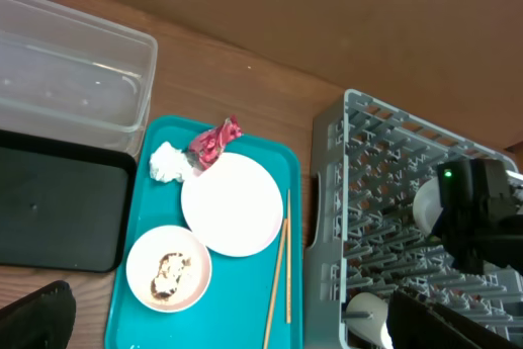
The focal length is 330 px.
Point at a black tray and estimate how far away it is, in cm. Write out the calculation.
Pixel: (19, 196)
Edge pixels: (15, 264), (24, 134)
Size in the image = √((24 − 15)² + (264 − 134)²) = 130 px
Physical size ≈ 18.5 cm
Depth = focal length × physical size ÷ size in the image = 330 × 18.5 ÷ 130 = 47.0 cm
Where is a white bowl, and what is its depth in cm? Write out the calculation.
Pixel: (167, 239)
Edge pixels: (168, 226), (168, 312)
Size in the image = 312 − 226 = 86 px
Physical size ≈ 12.1 cm
Depth = focal length × physical size ÷ size in the image = 330 × 12.1 ÷ 86 = 46.4 cm
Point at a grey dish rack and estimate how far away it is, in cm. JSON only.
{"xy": [380, 148], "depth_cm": 75.0}
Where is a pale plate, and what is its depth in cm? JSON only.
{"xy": [233, 201], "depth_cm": 58.7}
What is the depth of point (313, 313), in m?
0.532
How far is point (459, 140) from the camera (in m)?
0.738
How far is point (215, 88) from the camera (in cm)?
66.9
